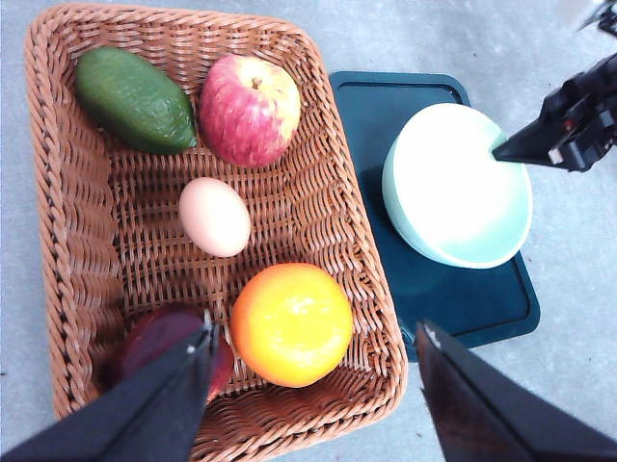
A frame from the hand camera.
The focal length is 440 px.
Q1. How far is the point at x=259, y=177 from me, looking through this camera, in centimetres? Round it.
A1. 35 cm

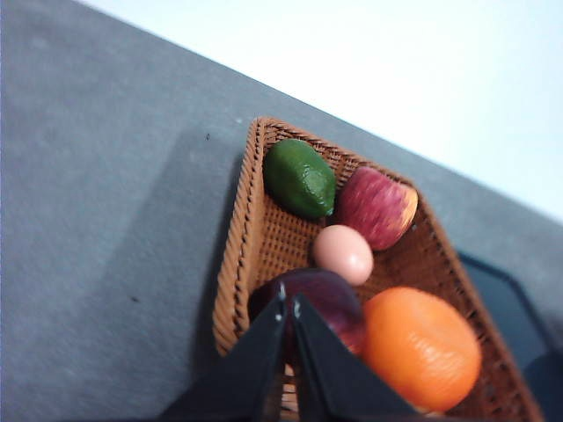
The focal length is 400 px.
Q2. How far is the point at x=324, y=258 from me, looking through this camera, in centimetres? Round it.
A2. 30 cm

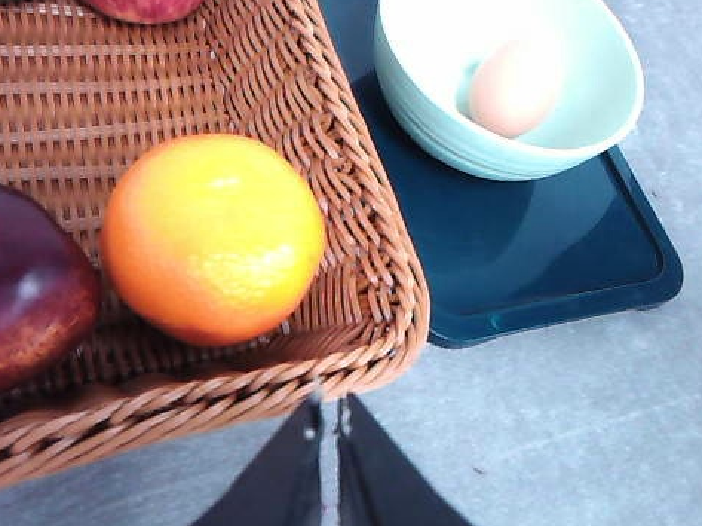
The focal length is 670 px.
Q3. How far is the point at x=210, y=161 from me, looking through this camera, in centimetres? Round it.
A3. 23 cm

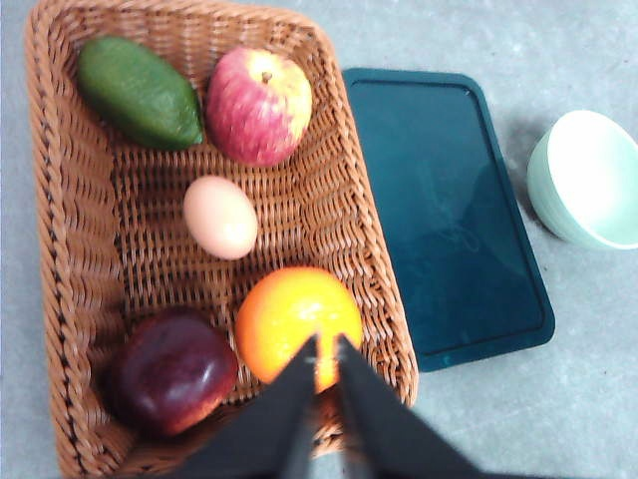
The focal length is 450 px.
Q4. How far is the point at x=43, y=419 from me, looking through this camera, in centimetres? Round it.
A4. 26 cm

